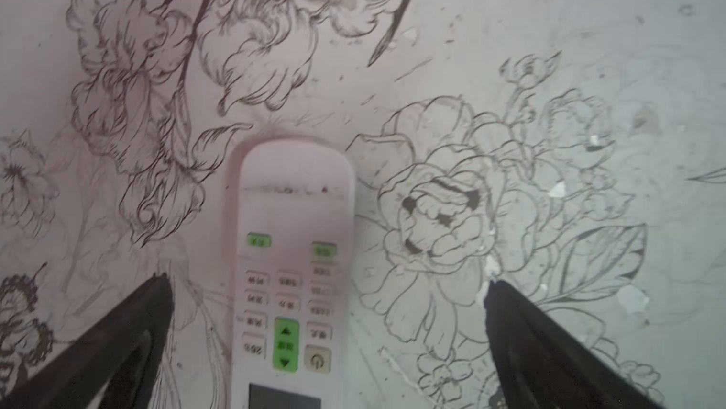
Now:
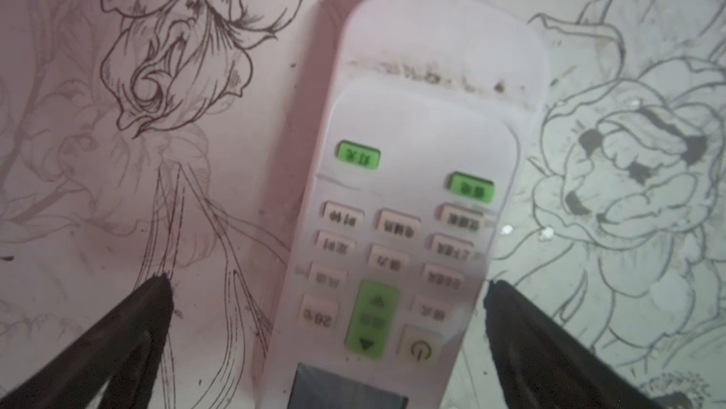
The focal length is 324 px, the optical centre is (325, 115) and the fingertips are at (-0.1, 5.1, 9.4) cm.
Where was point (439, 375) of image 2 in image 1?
[333, 378]
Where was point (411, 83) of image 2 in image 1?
[277, 195]
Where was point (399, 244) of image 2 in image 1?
[290, 291]
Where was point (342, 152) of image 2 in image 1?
[249, 240]
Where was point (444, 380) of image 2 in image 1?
[340, 382]
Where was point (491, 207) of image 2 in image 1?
[338, 260]
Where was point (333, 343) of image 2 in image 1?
[265, 365]
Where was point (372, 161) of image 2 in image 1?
[266, 242]
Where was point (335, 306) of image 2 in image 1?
[262, 338]
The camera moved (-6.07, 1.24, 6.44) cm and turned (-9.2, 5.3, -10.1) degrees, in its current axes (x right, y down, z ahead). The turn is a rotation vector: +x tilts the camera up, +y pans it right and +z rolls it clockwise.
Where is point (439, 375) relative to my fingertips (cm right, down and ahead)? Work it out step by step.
In image 1: (333, 378)
Lens distortion: small
Without the rotation = (333, 378) rotated by (9.2, -5.3, 10.1) degrees = (266, 298)
Disparity in x = 266 - 439 = -173 px
Pixels from centre = 266 - 325 = -59 px
Depth = (focal length · move right - pixels from centre · move ahead) / disparity = (324 · (-6.07) - (-59) · 6.44) / (-173) = (-1966.68 - (-379.96)) / (-173) = -1586.72 / (-173) = 9.2 cm
Right of the camera ≈ 3.3 cm
Down from the camera ≈ 6.9 cm
From the fingertips = (right, down, depth) - fingertips = (3.3, 6.9, 9.2) - (-0.1, 5.1, 9.4) = (3.4, 1.8, -0.2) cm
Is that point where the fingertips would close? maybe
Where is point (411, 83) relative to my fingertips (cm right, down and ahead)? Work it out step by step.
In image 1: (277, 195)
Lens distortion: small
Without the rotation = (277, 195) rotated by (9.2, -5.3, 10.1) degrees = (239, 131)
Disparity in x = 239 - 411 = -172 px
Pixels from centre = 239 - 325 = -86 px
Depth = (focal length · move right - pixels from centre · move ahead) / disparity = (324 · (-6.07) - (-86) · 6.44) / (-172) = (-1966.68 - (-553.84)) / (-172) = -1412.84 / (-172) = 8.2 cm
Right of the camera = (x - centre x) · depth / focal length = (411 - 325) · 8.2 / 324 = 2.2 cm
Down from the camera = (y - centre y) · depth / focal length = (83 - 115) · 8.2 / 324 = -0.8 cm
From the fingertips = (right, down, depth) - fingertips = (2.2, -0.8, 8.2) - (-0.1, 5.1, 9.4) = (2.3, -5.9, -1.2) cm
Is that point where the fingertips would close? no
